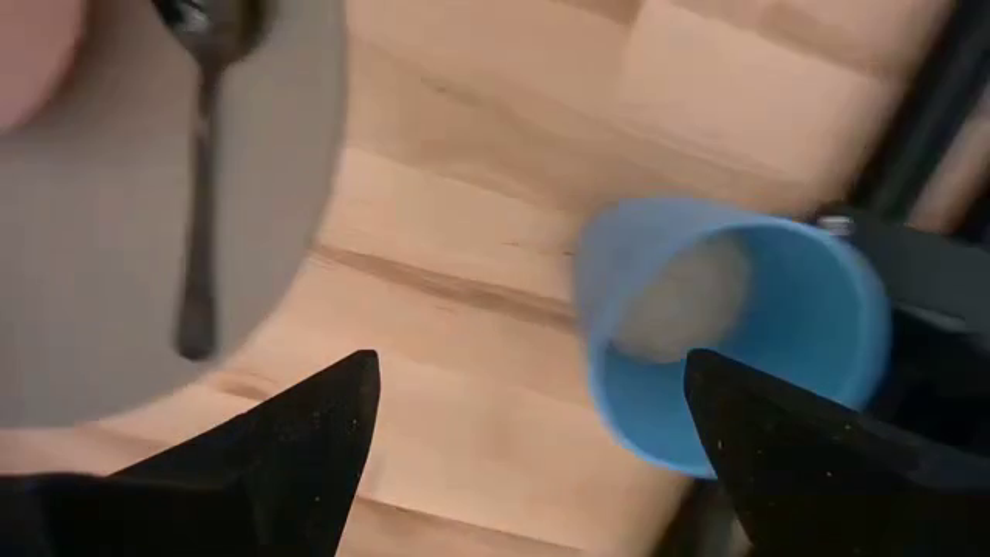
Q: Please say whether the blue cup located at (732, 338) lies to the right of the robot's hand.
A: Yes
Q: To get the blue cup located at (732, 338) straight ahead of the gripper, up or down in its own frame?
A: down
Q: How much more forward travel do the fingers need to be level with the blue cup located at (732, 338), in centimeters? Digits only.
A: 11.9
